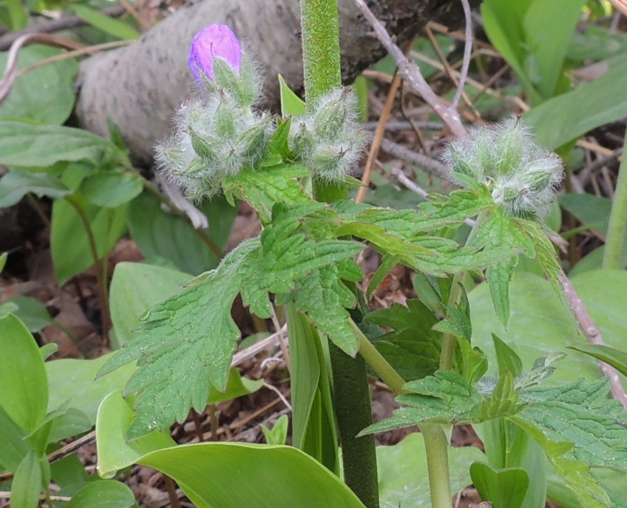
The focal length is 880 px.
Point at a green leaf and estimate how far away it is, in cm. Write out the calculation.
Location: (183, 347)
Edges: (129, 438), (252, 240)
Apparent span = √((252 − 129)² + (438 − 240)²) = 233 px
Physical span ≈ 5.1 cm
Distance from the camera = focal length × physical span ÷ apparent span = 880 × 5.1 ÷ 233 = 19.3 cm
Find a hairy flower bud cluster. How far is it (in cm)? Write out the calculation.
Location: (217, 117)
Edges: (200, 198), (230, 30)
Apparent span = √((230 − 200)² + (198 − 30)²) = 171 px
Physical span ≈ 4.1 cm
Distance from the camera = focal length × physical span ÷ apparent span = 880 × 4.1 ÷ 171 = 21.1 cm
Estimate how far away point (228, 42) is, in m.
0.232
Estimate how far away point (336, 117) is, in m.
0.205
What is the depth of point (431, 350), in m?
0.231
